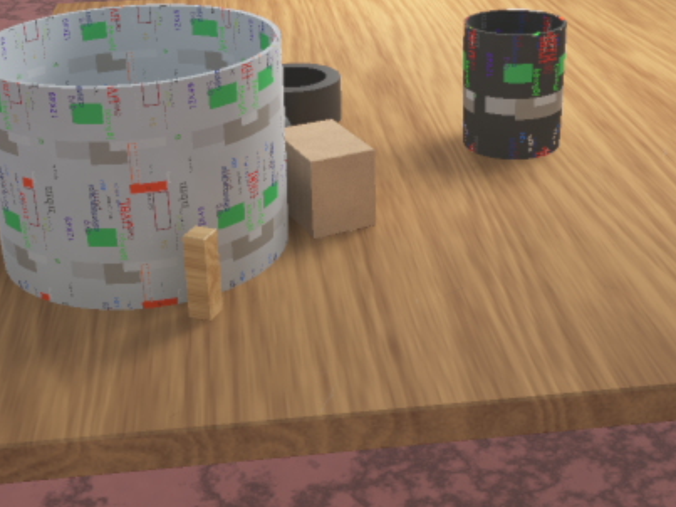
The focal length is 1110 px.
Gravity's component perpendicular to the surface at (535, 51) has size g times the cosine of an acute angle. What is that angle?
90 degrees
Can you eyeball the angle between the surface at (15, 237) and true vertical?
1 degree
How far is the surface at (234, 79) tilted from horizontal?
90 degrees
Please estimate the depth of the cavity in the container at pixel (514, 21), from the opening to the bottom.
5.0 in
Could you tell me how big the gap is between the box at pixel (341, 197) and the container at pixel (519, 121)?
6.5 in
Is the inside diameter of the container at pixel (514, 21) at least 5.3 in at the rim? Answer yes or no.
no
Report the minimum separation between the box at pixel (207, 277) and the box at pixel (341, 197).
5.4 in
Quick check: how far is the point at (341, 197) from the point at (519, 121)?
9.4 in
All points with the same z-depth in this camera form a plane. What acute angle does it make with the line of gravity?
26 degrees
